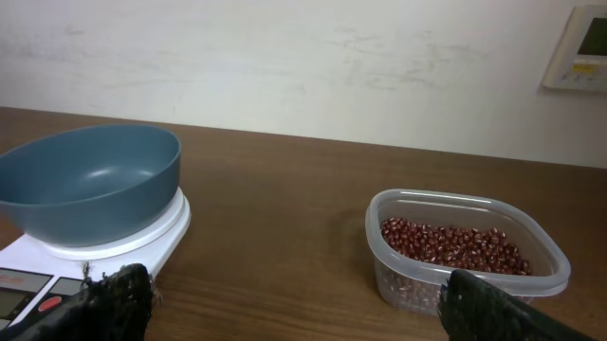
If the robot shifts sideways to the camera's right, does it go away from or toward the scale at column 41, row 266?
Away from.
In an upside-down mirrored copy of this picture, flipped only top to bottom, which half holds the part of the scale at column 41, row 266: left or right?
Left.
